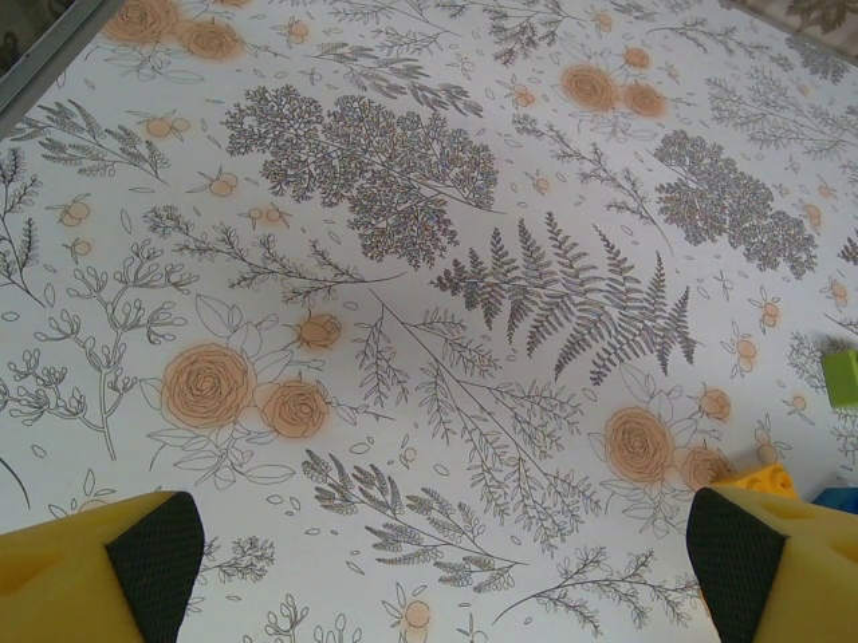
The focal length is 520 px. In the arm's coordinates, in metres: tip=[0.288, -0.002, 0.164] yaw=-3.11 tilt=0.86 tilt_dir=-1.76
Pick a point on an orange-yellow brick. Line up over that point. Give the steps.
Orange-yellow brick: at (770, 478)
Spot straight below the gripper: (358, 525)
Error right in the picture ≈ 0.203 m
Error up in the picture ≈ 0.020 m
Picture right, in the arm's axes = (cos(yaw), sin(yaw)) = (cos(-3.11), sin(-3.11)) = (-1.000, -0.032)
Picture up, in the arm's axes = (-sin(yaw), cos(yaw)) = (0.032, -1.000)
Move = error right * picture right + error up * picture up = 0.203 * (-1.000, -0.032) + 0.020 * (0.032, -1.000) = (-0.202, -0.026) m
Target = tip + move = (0.288, -0.002) + (-0.202, -0.026) = (0.086, -0.028) m
Length of the move = sqrt((-0.202)^2 + (-0.026)^2) = 0.204 m
Lined up before moving (within 0.02 m)? 0.204 >= 0.02, so no
